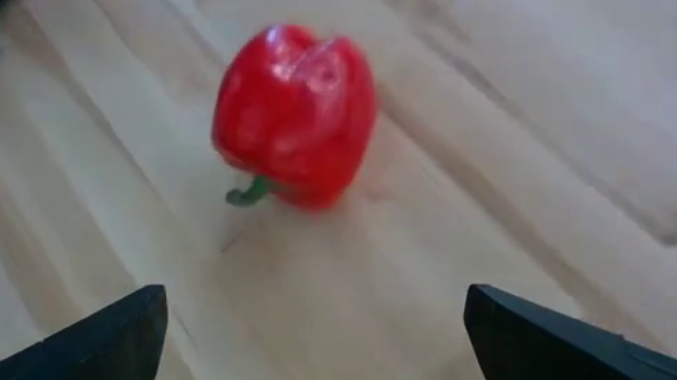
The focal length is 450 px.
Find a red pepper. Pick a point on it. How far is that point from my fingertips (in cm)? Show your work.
Where the fingertips would meet: at (327, 311), depth ≈ 10.9 cm
Red pepper: at (294, 114), depth ≈ 18.8 cm
Ahead = object depth − fingertip depth = 18.8 − 10.9 = 7.9 cm
Right of the fingertips ≈ -0.6 cm
Down from the fingertips ≈ -7.0 cm
Straight-line distance = √(ahead² + right² + down²) = √(7.9² + (-0.6)² + (-7.0)²) = 10.6 cm
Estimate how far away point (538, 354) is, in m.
0.081
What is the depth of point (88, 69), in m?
0.323
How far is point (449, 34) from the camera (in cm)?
24.3
